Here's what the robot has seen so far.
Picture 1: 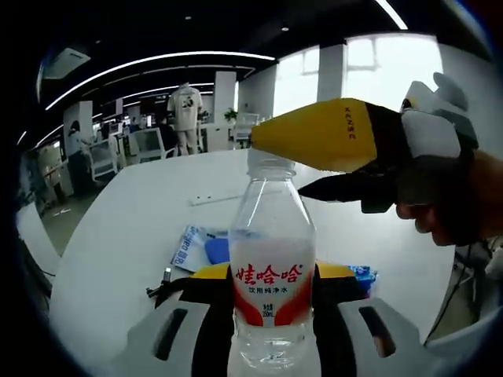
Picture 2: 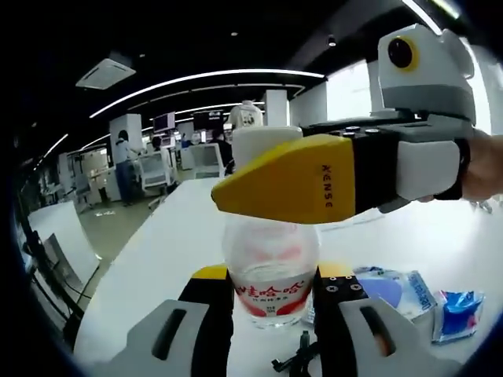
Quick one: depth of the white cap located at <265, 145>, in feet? 0.2 feet
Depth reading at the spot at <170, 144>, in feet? 8.9 feet
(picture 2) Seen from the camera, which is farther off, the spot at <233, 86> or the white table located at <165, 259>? the spot at <233, 86>
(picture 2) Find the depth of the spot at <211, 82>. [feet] 12.6 feet
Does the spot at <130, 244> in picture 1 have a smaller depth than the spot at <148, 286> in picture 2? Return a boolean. false
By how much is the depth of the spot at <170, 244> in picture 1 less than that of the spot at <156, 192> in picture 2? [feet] 7.9 feet
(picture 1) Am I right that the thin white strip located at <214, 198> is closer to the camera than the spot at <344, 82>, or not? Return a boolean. true
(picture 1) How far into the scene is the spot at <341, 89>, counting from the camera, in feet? 7.2 feet
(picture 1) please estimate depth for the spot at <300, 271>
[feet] 0.3 feet
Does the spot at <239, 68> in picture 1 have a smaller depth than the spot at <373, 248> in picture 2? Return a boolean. false
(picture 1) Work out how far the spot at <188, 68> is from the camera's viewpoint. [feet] 11.4 feet
